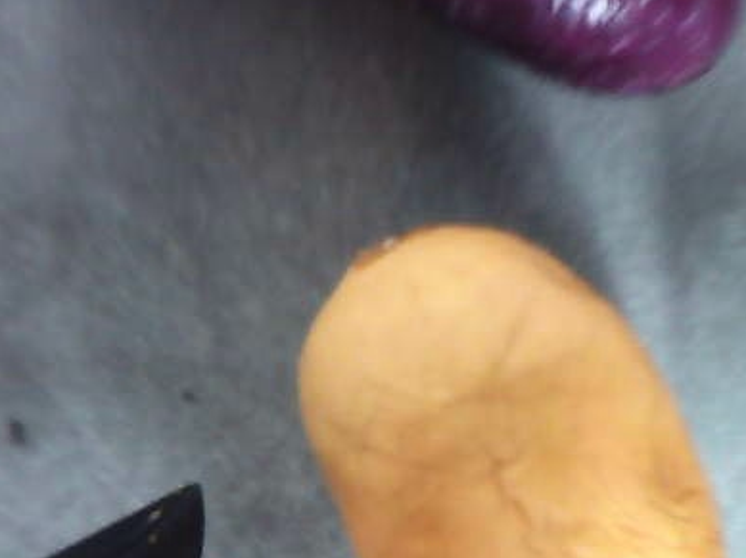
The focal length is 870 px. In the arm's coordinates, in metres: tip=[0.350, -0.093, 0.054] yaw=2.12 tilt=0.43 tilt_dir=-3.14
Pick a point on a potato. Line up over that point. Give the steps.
Potato: pixel (520, 495)
Spot straight below the gripper: (499, 509)
Gap right in the image ≈ 0.000 m
Gap up in the image ≈ 0.005 m
Image right, in the arm's axes = (cos(yaw), sin(yaw)) = (cos(2.12), sin(2.12)) = (-0.522, 0.853)
Image up, in the arm's axes = (-sin(yaw), cos(yaw)) = (-0.853, -0.522)
Move = gap right · image right + gap up · image up = 0.000 · (-0.522, 0.853) + 0.005 · (-0.853, -0.522) = (-0.004, -0.003) m
New position = tip + move = (0.350, -0.093) + (-0.004, -0.003) = (0.346, -0.096) m
Length of the move = √((-0.004)² + (-0.003)²) = 0.005 m
Lined up already (within 0.02 m)? 0.005 < 0.02, so yes
